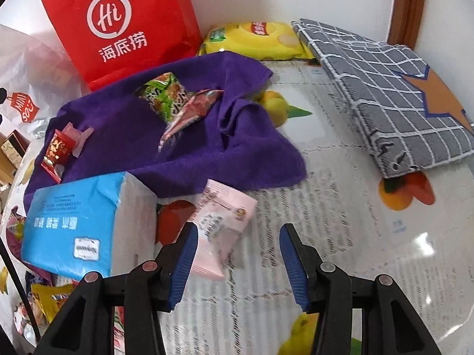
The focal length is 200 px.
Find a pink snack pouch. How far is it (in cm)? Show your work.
Location: (223, 216)
Edge pixels: (189, 219), (236, 241)
Size in pixels = √((236 - 189)² + (241 - 219)²) = 52 px
True size ≈ 4.0 cm
Distance from the camera = focal length · true size / size in pixels = 200 · 4.0 / 52 = 15.4 cm
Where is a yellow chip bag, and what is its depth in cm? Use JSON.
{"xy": [255, 39], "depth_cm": 27.6}
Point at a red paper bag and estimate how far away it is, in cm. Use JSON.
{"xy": [126, 18], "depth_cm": 19.7}
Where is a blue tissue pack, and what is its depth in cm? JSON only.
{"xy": [79, 219], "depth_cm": 11.3}
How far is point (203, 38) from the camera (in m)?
0.330
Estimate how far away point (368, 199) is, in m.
0.154
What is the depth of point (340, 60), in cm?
20.4
